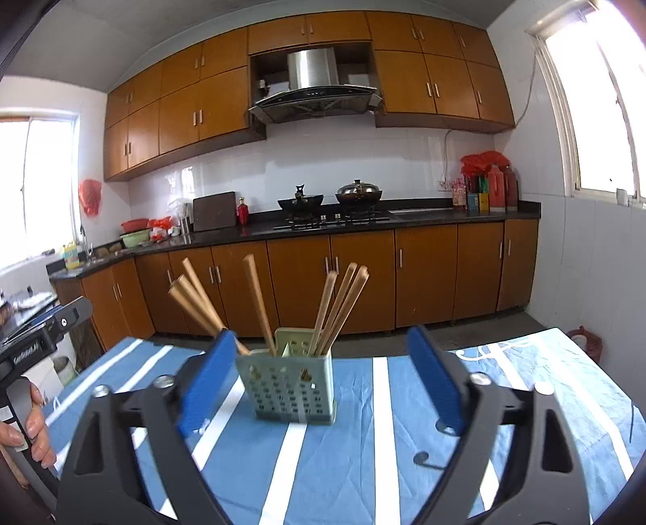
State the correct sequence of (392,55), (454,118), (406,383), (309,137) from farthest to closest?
(309,137)
(454,118)
(392,55)
(406,383)

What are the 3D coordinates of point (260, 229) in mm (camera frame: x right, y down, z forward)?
(-414, -214, 1604)

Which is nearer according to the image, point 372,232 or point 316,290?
point 372,232

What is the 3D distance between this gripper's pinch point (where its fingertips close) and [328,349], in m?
0.165

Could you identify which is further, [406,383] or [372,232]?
[372,232]

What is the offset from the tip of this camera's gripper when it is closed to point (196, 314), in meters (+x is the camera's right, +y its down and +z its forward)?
(-0.149, 0.024, 0.132)

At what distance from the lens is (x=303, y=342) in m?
0.348

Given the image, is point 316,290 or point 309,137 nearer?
point 316,290

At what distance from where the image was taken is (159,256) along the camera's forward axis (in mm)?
1531

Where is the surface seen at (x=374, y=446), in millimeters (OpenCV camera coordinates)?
(71, 258, 273)

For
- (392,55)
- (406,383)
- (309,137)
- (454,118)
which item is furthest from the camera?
(309,137)

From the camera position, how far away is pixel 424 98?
1343 mm

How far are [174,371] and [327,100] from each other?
168.9 cm

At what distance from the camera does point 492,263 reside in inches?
55.25

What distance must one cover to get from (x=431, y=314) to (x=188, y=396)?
5.524ft

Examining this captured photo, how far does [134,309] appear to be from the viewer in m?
1.504

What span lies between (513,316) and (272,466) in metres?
2.005

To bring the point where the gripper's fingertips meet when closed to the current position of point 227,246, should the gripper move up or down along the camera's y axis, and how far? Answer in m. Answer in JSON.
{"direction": "up", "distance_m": 0.135}

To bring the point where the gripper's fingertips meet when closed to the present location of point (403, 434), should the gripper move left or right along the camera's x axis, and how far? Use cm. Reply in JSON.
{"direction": "right", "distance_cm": 11.7}

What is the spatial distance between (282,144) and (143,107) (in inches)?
53.03

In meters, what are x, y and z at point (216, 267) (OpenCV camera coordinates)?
(-0.694, 0.034, 1.521)

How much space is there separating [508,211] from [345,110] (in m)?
1.458

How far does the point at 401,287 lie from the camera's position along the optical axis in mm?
1493

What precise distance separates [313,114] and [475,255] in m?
1.539

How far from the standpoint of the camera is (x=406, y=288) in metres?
1.492

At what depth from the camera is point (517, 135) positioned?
1331 mm

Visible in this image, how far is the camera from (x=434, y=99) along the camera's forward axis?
1.336 metres
